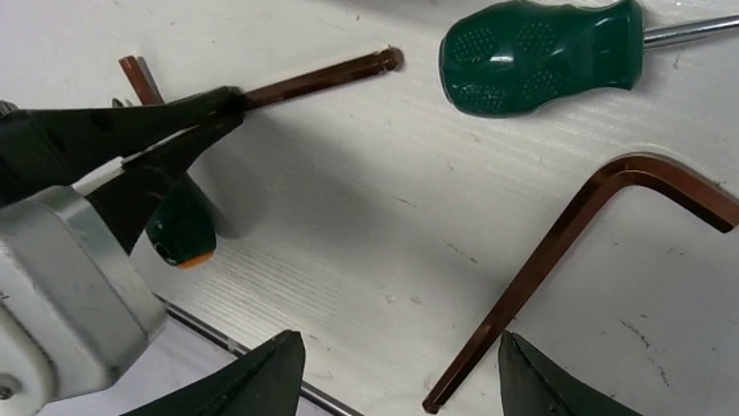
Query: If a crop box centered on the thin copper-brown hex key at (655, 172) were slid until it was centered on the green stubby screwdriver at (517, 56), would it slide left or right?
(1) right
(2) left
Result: (2)
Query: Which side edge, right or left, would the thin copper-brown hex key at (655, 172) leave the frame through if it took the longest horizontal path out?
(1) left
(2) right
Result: (1)
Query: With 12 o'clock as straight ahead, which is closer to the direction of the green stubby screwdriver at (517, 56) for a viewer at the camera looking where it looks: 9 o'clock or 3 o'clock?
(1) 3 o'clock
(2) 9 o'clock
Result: (1)
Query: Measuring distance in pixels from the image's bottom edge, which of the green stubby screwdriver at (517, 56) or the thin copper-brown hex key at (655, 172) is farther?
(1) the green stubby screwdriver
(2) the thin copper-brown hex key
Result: (1)
